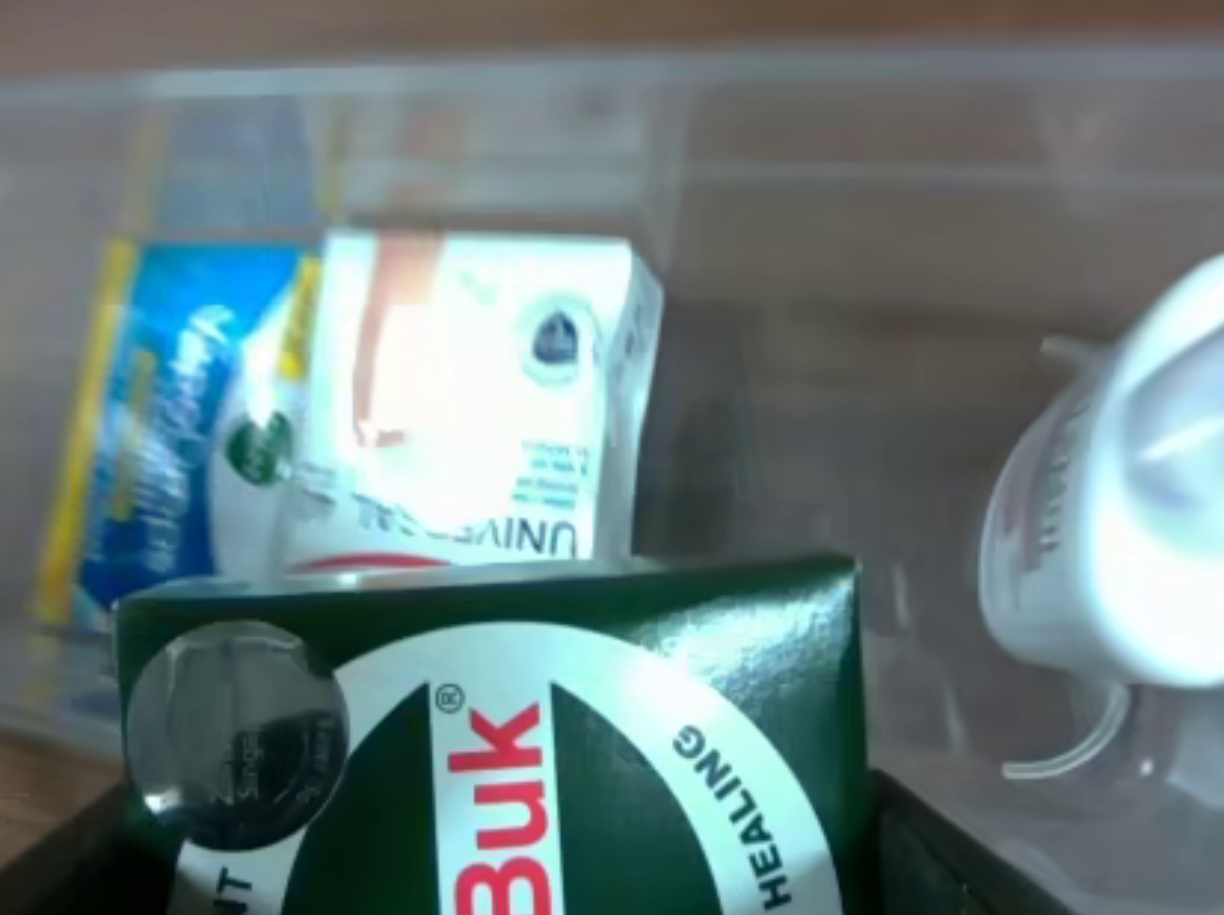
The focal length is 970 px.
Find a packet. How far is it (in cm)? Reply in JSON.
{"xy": [508, 768], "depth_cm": 7.8}
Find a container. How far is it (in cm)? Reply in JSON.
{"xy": [905, 211], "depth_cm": 24.5}
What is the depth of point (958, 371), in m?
0.23
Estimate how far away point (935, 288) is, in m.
0.24
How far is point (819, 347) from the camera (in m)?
0.24
